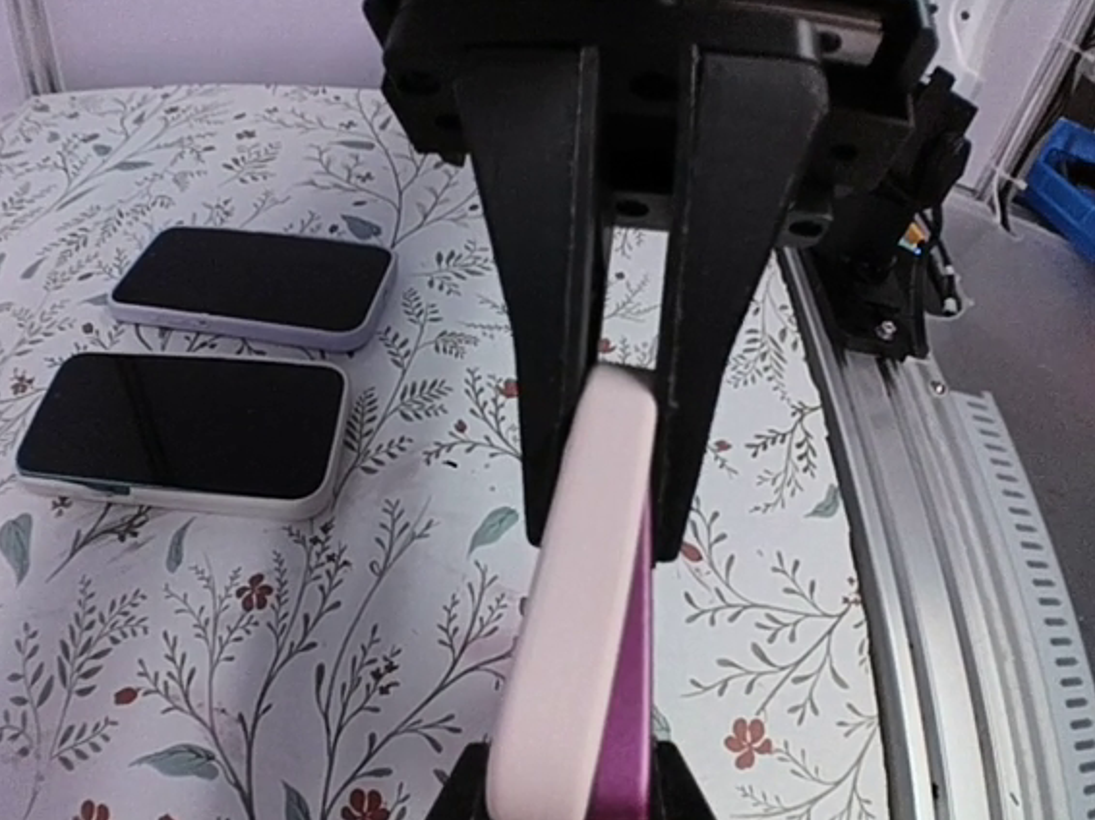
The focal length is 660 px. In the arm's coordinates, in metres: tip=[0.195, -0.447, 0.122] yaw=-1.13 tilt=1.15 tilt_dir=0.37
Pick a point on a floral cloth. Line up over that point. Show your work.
Floral cloth: at (213, 710)
Going straight down, the gripper lands at: (568, 769)
Offset right in the image ≈ -0.102 m
Offset up in the image ≈ 0.029 m
Image right, in the arm's axes = (cos(yaw), sin(yaw)) = (cos(-1.13), sin(-1.13)) = (0.427, -0.904)
Image up, in the arm's axes = (-sin(yaw), cos(yaw)) = (0.904, 0.427)
Move = offset right × image right + offset up × image up = -0.102 × (0.427, -0.904) + 0.029 × (0.904, 0.427) = (-0.017, 0.105) m
Target = tip + move = (0.195, -0.447) + (-0.017, 0.105) = (0.178, -0.342) m
Length of the move = √((-0.017)² + 0.105²) = 0.106 m
Already lined up (within 0.02 m)? 0.106 ≥ 0.02, so no
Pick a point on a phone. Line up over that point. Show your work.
Phone: at (235, 436)
Going straight down, the gripper lands at: (568, 769)
Offset right in the image ≈ -0.120 m
Offset up in the image ≈ 0.136 m
Image right, in the arm's axes = (cos(yaw), sin(yaw)) = (cos(-1.13), sin(-1.13)) = (0.427, -0.904)
Image up, in the arm's axes = (-sin(yaw), cos(yaw)) = (0.904, 0.427)
Move = offset right × image right + offset up × image up = -0.120 × (0.427, -0.904) + 0.136 × (0.904, 0.427) = (0.072, 0.167) m
Target = tip + move = (0.195, -0.447) + (0.072, 0.167) = (0.267, -0.280) m
Length of the move = √(0.072² + 0.167²) = 0.182 m
Already lined up (within 0.02 m)? 0.182 ≥ 0.02, so no
